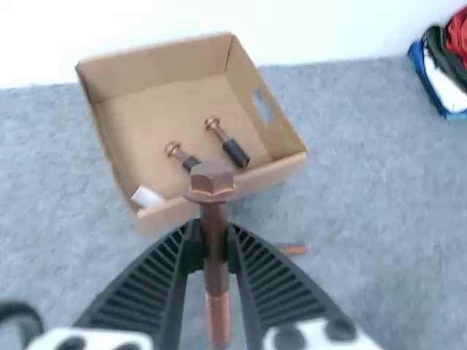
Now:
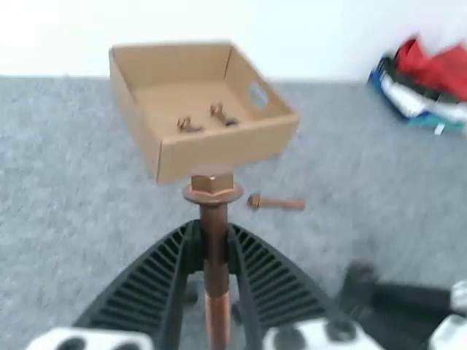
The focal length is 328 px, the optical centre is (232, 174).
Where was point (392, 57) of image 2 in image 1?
[443, 25]
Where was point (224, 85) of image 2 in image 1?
[225, 79]
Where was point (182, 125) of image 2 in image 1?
[170, 152]
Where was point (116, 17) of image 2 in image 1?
[82, 17]
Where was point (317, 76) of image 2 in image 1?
[343, 52]
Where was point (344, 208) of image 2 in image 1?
[352, 249]
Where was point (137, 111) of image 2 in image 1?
[110, 162]
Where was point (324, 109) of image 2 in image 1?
[345, 103]
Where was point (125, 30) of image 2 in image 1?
[97, 29]
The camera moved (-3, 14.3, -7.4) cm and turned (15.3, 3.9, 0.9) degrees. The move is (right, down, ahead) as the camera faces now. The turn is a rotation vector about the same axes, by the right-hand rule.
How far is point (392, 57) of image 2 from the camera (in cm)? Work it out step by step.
Match in image 1: (443, 25)
Lens distortion: small
Without the rotation = (443, 25) rotated by (-15.3, -3.9, -0.9) degrees = (397, 122)
Disparity in y = 122 - 57 = 65 px
Pixels from centre = 122 - 174 = -52 px
Depth = (focal length · move down - pixels from centre · move ahead) / disparity = (328 · 14.3 - (-52) · (-7.4)) / 65 = (4690.4 - 384.8) / 65 = 4305.6 / 65 = 66.2 cm
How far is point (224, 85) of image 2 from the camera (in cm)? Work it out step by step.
Match in image 1: (225, 79)
Lens distortion: small
Without the rotation = (225, 79) rotated by (-15.3, -3.9, -0.9) degrees = (202, 169)
Disparity in y = 169 - 85 = 84 px
Pixels from centre = 169 - 174 = -5 px
Depth = (focal length · move down - pixels from centre · move ahead) / disparity = (328 · 14.3 - (-5) · (-7.4)) / 84 = (4690.4 - 37) / 84 = 4653.4 / 84 = 55.4 cm
